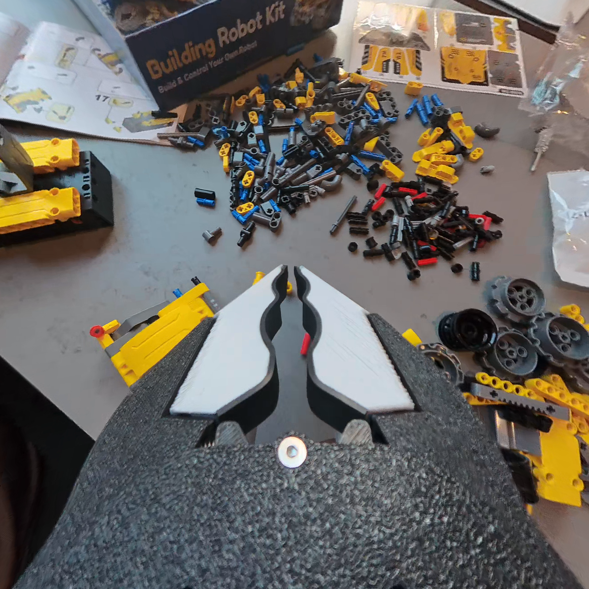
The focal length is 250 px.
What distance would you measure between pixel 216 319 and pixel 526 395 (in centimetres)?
21.3

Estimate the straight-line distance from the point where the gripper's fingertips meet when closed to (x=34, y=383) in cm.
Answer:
20.3

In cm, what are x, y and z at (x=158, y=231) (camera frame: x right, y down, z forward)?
(-11.6, -5.4, 21.1)

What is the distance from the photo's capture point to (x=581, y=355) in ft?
0.548

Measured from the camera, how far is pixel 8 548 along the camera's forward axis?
7.97 inches

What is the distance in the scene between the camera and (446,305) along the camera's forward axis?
0.199 m

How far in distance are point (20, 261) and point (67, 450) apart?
0.621 feet

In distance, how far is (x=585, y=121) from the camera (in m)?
0.220

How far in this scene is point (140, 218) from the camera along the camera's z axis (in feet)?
0.702

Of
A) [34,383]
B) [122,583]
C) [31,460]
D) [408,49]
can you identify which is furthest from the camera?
[408,49]

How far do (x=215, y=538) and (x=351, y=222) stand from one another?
21.2 centimetres

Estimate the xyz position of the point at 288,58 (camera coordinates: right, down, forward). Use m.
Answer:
(-0.007, -0.256, 0.268)

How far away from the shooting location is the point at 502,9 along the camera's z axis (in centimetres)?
30.0

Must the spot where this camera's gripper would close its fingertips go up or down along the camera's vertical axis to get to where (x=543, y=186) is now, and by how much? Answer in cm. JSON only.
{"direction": "up", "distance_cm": 8.7}

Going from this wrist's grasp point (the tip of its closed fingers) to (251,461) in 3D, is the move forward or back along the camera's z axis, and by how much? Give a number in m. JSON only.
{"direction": "back", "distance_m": 0.103}

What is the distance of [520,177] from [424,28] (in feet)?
0.697

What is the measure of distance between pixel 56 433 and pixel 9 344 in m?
0.131

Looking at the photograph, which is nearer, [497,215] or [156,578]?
[156,578]

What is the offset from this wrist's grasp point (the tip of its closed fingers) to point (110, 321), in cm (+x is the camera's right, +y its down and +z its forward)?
(-14.1, 3.5, 3.7)

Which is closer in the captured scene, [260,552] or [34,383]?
[260,552]

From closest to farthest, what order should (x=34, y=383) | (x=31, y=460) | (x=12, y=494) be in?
(x=34, y=383), (x=12, y=494), (x=31, y=460)

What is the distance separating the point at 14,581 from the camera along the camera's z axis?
0.665ft

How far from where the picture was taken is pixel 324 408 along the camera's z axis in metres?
0.072

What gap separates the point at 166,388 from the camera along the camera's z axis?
2.70 inches

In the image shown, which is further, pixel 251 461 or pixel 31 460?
pixel 31 460

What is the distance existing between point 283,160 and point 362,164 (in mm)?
72

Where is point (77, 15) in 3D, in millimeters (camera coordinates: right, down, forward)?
(-243, -313, 277)
